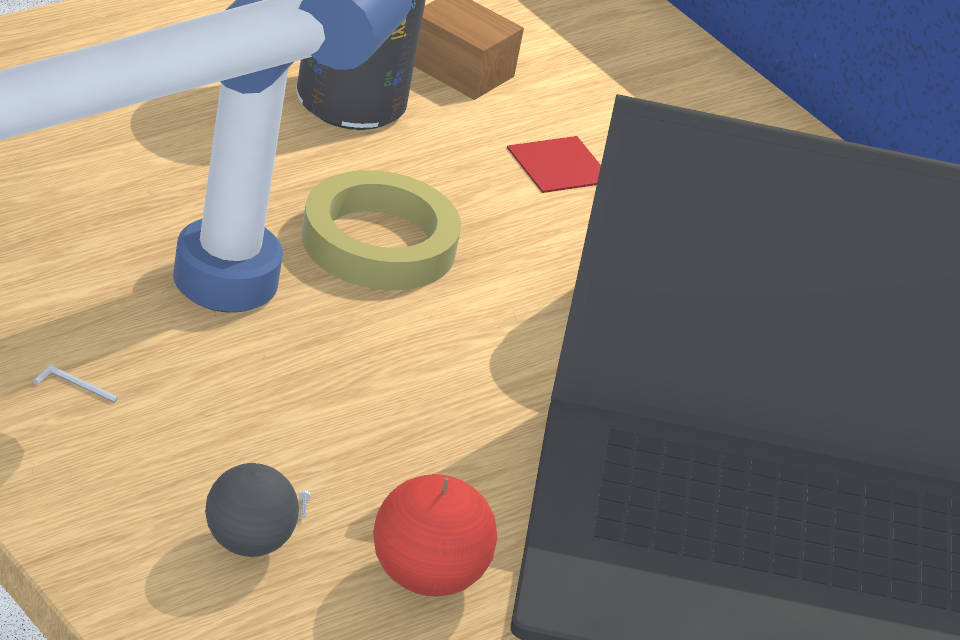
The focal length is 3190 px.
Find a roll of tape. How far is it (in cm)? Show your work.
Position in the image: (377, 259)
Opposite edges: (304, 215), (457, 244)
Size in the image = sqrt((457 - 304)^2 + (244 - 215)^2) = 156 px
Actual size ≈ 10.8 cm
Distance from the camera = focal length * actual size / size in the image = 3190 * 10.8 / 156 = 220.8 cm
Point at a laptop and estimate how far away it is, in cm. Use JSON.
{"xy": [753, 394], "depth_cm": 208.8}
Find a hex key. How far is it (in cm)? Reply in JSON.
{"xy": [75, 381], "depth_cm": 204.8}
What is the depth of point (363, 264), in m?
2.175
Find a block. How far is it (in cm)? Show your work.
Position in the image: (467, 46)
Opposite edges: (422, 22), (514, 72)
Size in the image = sqrt((514 - 422)^2 + (72 - 22)^2) = 105 px
Actual size ≈ 8.2 cm
Distance from the camera = focal length * actual size / size in the image = 3190 * 8.2 / 105 = 249.1 cm
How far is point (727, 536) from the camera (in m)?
2.014
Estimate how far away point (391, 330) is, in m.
2.151
